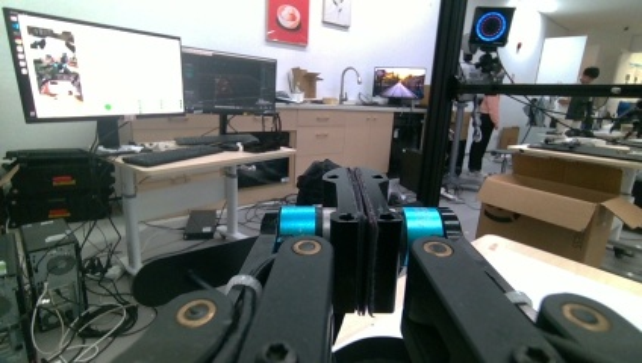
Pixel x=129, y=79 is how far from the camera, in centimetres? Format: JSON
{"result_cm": 136}

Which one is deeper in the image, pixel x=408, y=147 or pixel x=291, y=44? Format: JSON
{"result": "pixel x=408, y=147"}

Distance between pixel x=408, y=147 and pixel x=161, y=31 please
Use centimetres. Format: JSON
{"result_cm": 281}

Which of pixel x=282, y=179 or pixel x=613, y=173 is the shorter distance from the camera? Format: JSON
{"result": "pixel x=613, y=173"}

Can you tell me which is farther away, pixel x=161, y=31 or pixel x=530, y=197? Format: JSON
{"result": "pixel x=161, y=31"}

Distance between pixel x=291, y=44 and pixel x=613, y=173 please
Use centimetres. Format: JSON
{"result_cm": 273}

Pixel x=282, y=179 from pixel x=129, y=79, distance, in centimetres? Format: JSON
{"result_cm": 168}

